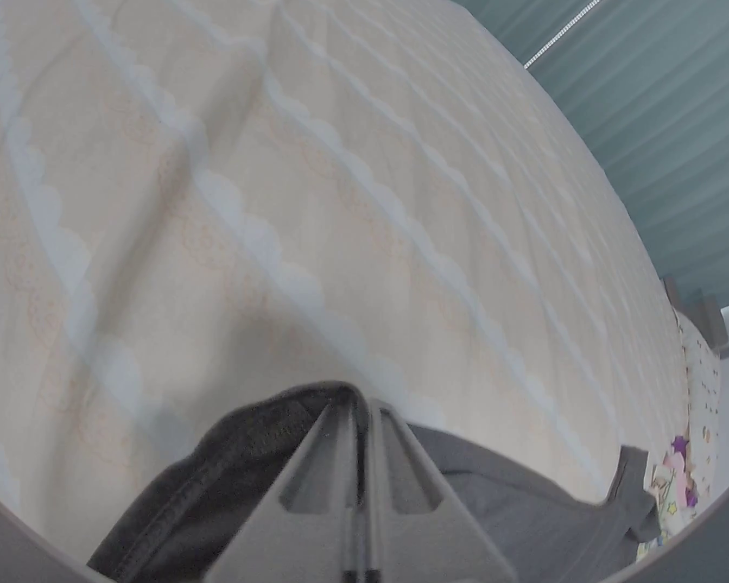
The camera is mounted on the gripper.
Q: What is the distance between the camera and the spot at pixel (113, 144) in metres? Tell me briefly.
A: I'd estimate 0.094 m.
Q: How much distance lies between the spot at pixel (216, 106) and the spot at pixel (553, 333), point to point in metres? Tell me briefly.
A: 0.297 m or so.
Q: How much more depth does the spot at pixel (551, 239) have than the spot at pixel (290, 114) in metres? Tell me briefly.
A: Roughly 0.122 m.
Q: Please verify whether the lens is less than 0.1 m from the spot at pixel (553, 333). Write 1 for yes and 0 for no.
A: 0
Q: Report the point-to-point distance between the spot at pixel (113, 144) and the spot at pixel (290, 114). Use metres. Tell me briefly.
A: About 0.101 m, straight-line.
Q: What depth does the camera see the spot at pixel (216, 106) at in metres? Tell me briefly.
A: It's about 0.121 m away.
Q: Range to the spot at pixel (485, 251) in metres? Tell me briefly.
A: Somewhere near 0.197 m.
